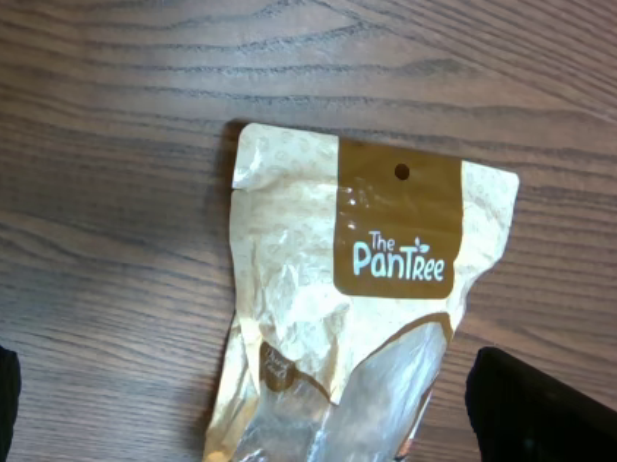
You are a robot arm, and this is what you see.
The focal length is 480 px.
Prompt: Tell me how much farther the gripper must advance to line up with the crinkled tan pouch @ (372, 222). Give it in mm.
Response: It's 105 millimetres.

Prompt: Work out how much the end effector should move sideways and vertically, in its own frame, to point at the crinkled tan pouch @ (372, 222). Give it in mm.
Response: The gripper should go 57 millimetres to the right and 25 millimetres down.

